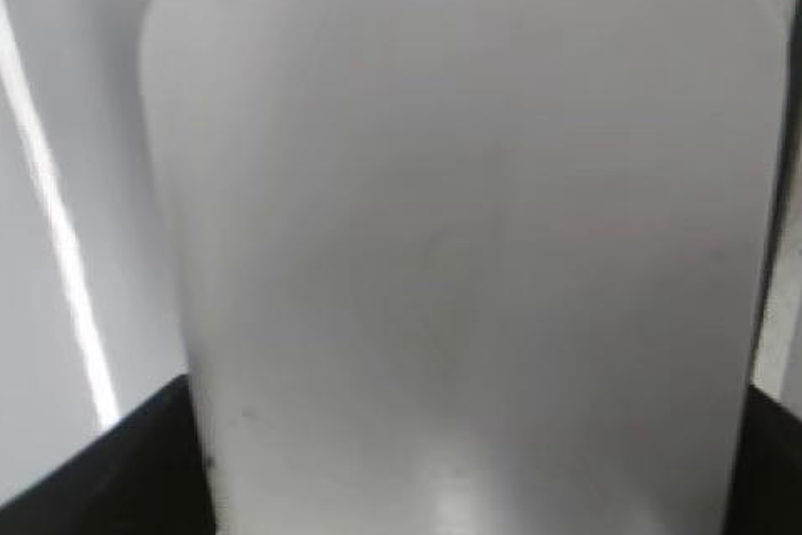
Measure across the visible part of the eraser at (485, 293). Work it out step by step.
Actual size ≈ 6.6 cm
Edge pixels: (179, 293), (757, 293)
Size in pixels = 757 − 179 = 578 px
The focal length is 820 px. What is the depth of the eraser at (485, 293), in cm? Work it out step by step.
Depth = focal length × actual size ÷ size in pixels = 820 × 6.6 ÷ 578 = 9.4 cm
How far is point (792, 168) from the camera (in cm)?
12.5
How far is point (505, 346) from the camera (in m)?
0.09
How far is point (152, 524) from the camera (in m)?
0.09
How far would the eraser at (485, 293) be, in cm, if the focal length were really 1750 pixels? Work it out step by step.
Depth = focal length × actual size ÷ size in pixels = 1750 × 6.6 ÷ 578 = 20.0 cm
